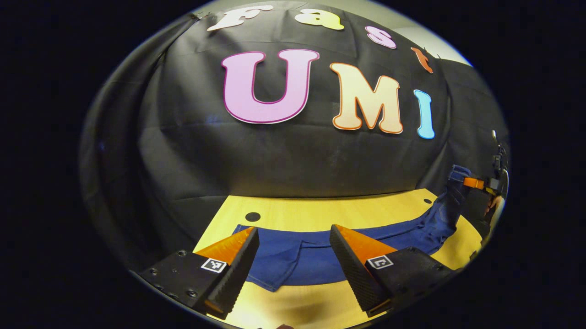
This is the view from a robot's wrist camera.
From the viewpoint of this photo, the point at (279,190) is 56.7 cm away.
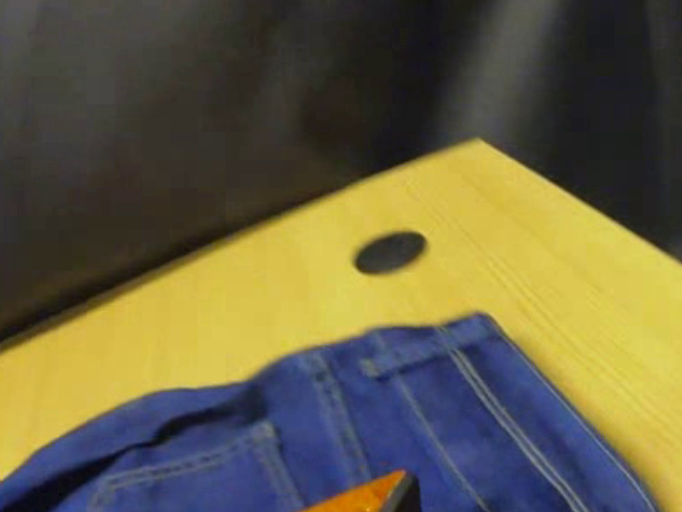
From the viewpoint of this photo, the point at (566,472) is 18.3 cm away.
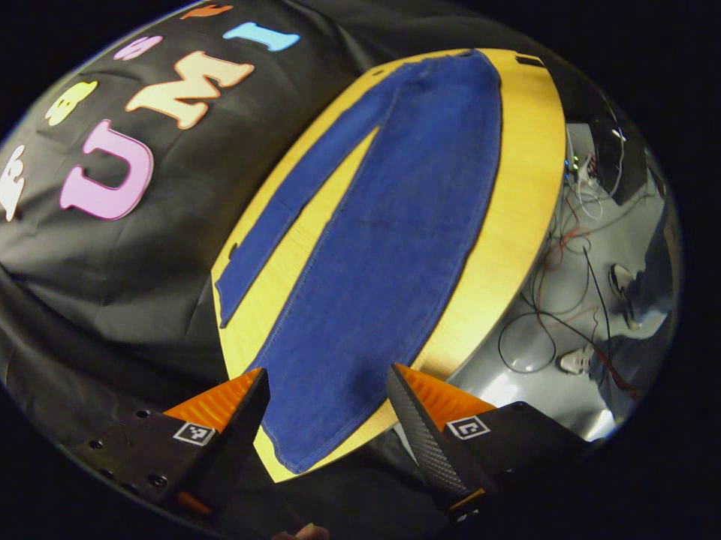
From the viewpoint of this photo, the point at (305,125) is 72.9 cm away.
